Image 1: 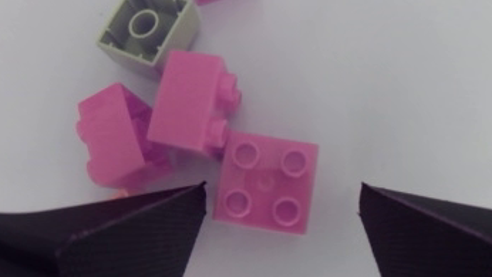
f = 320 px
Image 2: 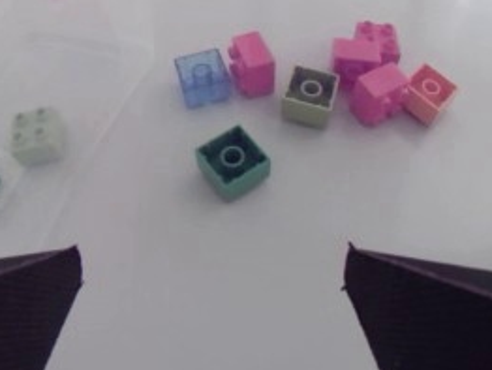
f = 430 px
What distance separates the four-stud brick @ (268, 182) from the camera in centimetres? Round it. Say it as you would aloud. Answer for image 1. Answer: Ten centimetres.
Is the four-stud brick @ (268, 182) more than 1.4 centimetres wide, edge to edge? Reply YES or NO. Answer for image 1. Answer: YES.
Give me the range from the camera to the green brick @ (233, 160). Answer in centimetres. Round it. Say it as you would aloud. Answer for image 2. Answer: Twenty-five centimetres.
